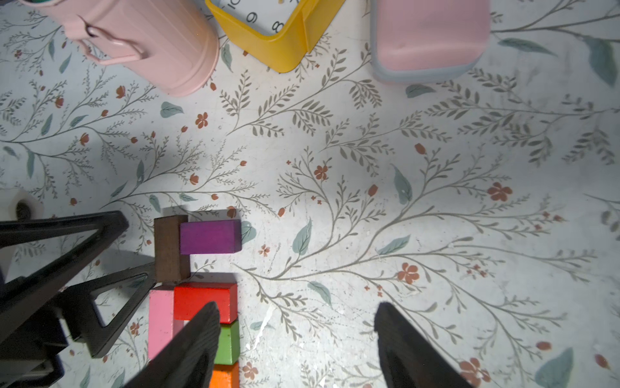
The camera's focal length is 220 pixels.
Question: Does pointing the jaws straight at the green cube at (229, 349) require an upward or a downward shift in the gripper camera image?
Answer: In the gripper's camera frame, the direction toward the green cube at (229, 349) is down.

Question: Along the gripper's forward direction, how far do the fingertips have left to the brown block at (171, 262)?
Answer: In the pointing direction, the distance still to close between the jaws and the brown block at (171, 262) is 0.099 m.

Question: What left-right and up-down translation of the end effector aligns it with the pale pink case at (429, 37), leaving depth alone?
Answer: The horizontal and vertical correction to target the pale pink case at (429, 37) is 0.090 m to the right and 0.109 m up.

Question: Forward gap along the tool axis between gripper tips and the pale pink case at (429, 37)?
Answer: Only counting the approach direction, the pale pink case at (429, 37) is forward of the fingertip plane by 0.119 m.

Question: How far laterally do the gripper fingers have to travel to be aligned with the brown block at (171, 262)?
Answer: The left/right displacement of the brown block at (171, 262) relative to the tool tip is 0.129 m to the left.

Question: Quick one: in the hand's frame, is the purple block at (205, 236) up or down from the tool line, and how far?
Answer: The up/down move of the end effector in its own frame that lines it up with the purple block at (205, 236) is 0.042 m down.

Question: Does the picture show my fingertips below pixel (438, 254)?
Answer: Yes.

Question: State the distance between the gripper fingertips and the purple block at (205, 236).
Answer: The straight-line distance between the gripper tips and the purple block at (205, 236) is 0.146 m.

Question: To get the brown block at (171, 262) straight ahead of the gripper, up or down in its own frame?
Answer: For pointing at the brown block at (171, 262), the required vertical shift in the gripper frame is down.

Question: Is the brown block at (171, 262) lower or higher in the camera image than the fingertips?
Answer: In the camera image, the brown block at (171, 262) appears higher than the fingertips.

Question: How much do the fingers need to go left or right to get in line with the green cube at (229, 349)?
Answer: Relative to the jaws, the side-to-side position of the green cube at (229, 349) is 0.063 m to the left.

